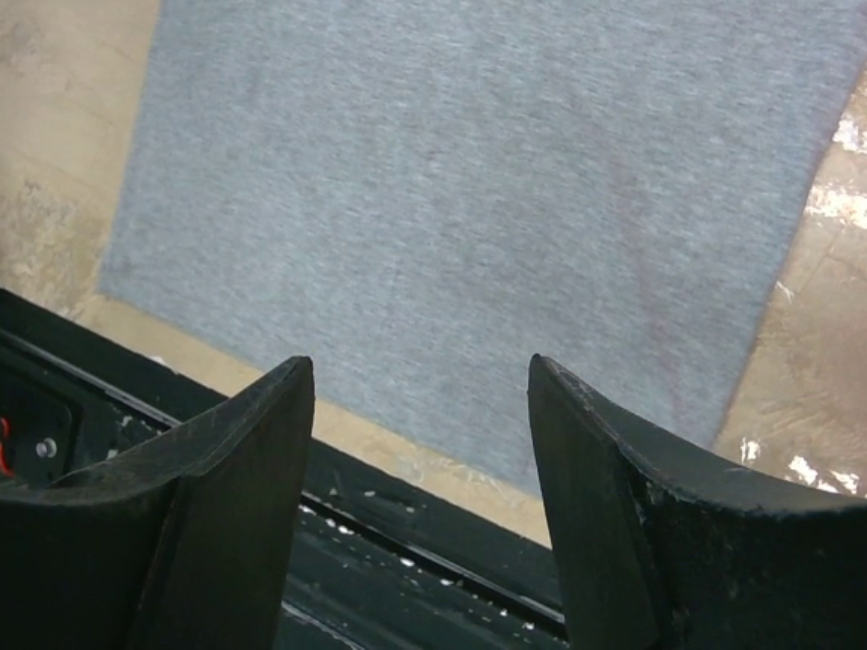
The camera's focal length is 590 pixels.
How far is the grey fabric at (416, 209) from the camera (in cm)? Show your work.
Actual size ≈ 38.3 cm
Endpoints: (121, 209), (801, 209)
Size in the image = 801 - 121 = 680 px
Depth = focal length · actual size / size in the image = 590 · 38.3 / 680 = 33.2 cm
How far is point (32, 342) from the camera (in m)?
0.430
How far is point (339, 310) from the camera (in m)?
0.331
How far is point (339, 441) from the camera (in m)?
0.340
